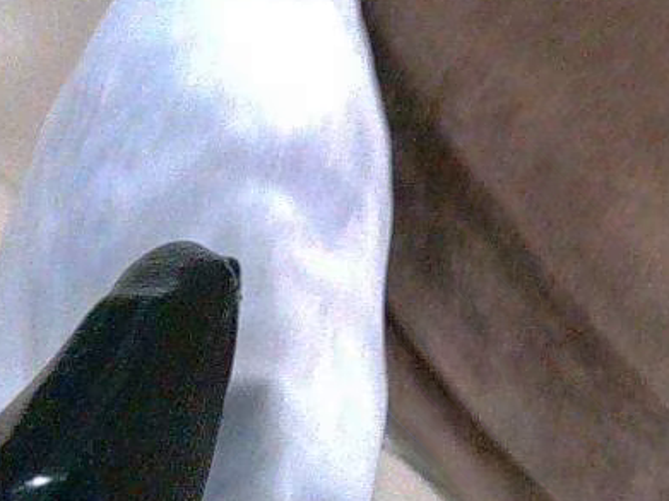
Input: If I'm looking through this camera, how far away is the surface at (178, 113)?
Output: 18.5 cm
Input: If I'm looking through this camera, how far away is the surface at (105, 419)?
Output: 6.5 cm
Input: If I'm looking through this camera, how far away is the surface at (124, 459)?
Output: 6.8 cm
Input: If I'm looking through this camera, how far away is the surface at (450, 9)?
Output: 25.0 cm
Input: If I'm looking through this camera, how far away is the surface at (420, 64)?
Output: 25.5 cm
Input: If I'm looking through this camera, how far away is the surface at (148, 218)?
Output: 17.5 cm
